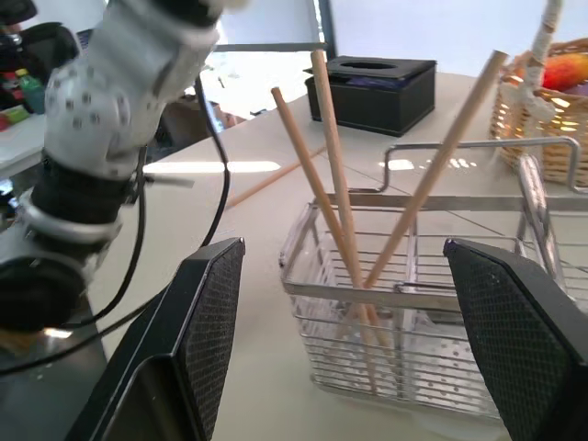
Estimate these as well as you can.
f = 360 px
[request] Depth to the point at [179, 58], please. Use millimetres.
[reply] Roughly 214 mm from the viewpoint.
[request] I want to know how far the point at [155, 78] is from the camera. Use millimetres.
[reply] Around 213 mm.
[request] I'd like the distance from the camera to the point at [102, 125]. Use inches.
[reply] The point at [102, 125] sits about 8.4 in away.
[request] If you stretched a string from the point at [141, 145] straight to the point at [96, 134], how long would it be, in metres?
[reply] About 0.029 m apart.
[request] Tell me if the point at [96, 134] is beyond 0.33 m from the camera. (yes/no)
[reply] No
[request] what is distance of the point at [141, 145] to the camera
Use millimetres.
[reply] Roughly 238 mm from the viewpoint.
